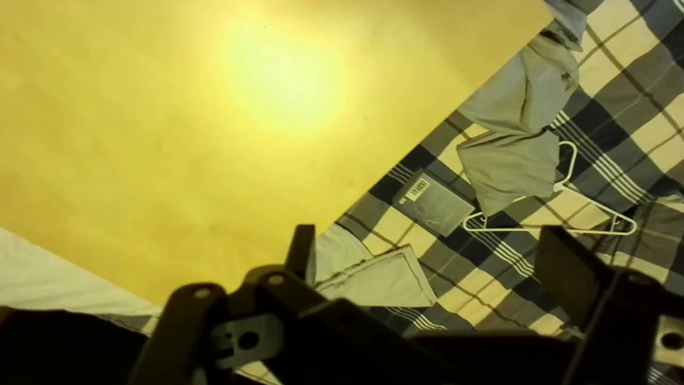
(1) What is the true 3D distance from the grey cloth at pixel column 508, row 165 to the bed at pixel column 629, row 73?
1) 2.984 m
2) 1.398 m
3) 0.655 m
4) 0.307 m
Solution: 4
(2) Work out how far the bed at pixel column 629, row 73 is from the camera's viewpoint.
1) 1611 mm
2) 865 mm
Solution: 2
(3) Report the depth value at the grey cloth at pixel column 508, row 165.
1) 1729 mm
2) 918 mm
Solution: 2
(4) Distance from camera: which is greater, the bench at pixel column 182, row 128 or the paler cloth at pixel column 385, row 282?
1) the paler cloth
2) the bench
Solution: 1
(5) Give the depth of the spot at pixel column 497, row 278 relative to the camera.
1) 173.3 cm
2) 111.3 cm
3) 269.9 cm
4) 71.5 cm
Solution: 2
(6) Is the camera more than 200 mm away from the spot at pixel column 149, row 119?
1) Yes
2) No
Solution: 1
